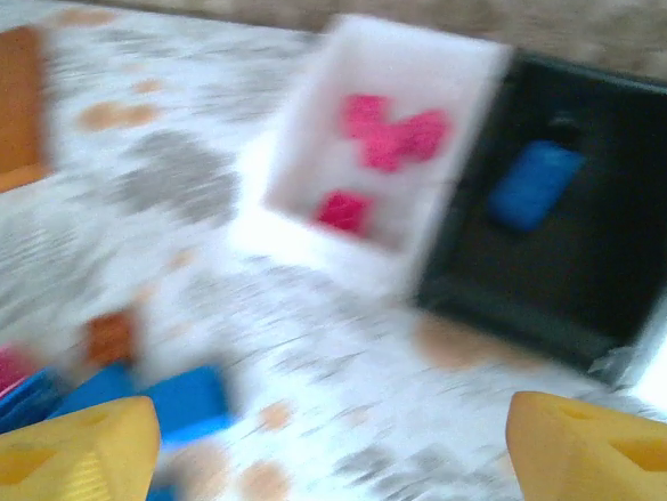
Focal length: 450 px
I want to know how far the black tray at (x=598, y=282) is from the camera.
The black tray at (x=598, y=282) lies at roughly 289 mm from the camera.
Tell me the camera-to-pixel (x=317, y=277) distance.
Seen from the camera, pixel (x=317, y=277) lies at a depth of 312 mm.
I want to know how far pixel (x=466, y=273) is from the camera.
Pixel (x=466, y=273) is at a depth of 300 mm.
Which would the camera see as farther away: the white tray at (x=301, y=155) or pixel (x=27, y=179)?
Of the white tray at (x=301, y=155) and pixel (x=27, y=179), the one farther from the camera is pixel (x=27, y=179).
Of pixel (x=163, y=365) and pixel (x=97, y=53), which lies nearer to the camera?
In the depth comparison of pixel (x=163, y=365) and pixel (x=97, y=53), the closer one is pixel (x=163, y=365).
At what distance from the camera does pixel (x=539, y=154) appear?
Along the camera's viewing axis, pixel (x=539, y=154) is 317 mm out.
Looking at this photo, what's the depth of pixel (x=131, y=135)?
In camera coordinates, pixel (x=131, y=135) has a depth of 395 mm.
